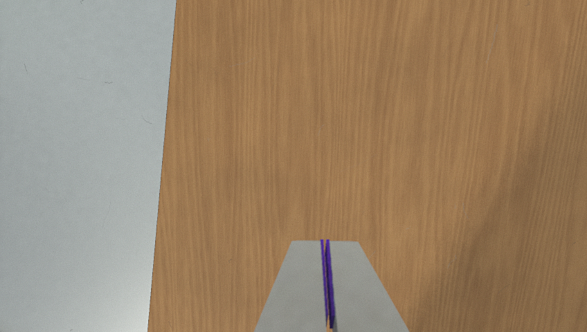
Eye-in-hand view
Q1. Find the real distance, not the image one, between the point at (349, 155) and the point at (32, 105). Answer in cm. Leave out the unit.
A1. 19.5

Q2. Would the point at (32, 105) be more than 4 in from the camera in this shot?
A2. yes

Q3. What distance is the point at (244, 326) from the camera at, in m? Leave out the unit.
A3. 0.274

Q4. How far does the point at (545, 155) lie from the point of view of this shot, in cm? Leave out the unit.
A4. 22.0

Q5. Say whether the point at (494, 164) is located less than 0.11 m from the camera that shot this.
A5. no

